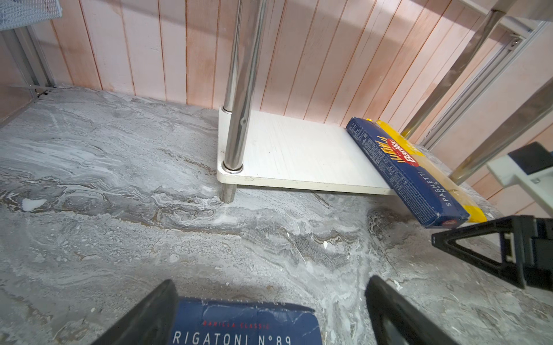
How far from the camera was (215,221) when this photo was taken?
0.281 m

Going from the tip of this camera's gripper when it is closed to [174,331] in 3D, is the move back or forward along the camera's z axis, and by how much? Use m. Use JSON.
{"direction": "forward", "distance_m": 0.040}

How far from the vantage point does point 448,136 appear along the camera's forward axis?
0.727m

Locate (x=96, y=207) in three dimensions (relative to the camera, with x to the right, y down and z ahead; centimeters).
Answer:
(-22.6, 3.5, 25.0)

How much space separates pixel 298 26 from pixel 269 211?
42.4 cm

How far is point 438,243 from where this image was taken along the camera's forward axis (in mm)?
248

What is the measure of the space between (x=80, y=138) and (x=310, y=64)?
0.522 m

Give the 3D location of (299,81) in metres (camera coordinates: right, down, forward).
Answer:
(0.081, -0.256, 0.548)

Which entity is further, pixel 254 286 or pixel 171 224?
pixel 171 224

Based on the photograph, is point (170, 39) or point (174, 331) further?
point (170, 39)

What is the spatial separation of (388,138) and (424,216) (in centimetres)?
17.0

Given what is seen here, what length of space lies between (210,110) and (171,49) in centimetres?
14.6

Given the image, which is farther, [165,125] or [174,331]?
[165,125]

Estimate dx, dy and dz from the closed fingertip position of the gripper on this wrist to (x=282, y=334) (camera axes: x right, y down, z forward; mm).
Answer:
(10, 65, 59)

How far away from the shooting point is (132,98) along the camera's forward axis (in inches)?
17.29

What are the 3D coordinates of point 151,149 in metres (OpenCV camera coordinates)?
(-0.214, -0.048, 0.346)

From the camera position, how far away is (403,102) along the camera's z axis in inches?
26.17

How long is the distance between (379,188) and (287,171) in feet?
0.566

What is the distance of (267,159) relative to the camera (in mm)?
307

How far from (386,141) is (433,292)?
0.253m

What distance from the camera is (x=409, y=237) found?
1.218 ft

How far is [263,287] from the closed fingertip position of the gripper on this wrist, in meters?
0.161

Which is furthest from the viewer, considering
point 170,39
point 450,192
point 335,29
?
point 335,29

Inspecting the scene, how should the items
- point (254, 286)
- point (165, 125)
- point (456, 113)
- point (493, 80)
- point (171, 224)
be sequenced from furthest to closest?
point (456, 113), point (493, 80), point (165, 125), point (171, 224), point (254, 286)

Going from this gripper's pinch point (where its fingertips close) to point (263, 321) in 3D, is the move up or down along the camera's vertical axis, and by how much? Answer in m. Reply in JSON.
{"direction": "down", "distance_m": 0.057}

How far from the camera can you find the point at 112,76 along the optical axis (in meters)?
0.450

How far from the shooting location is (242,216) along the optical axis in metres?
0.300
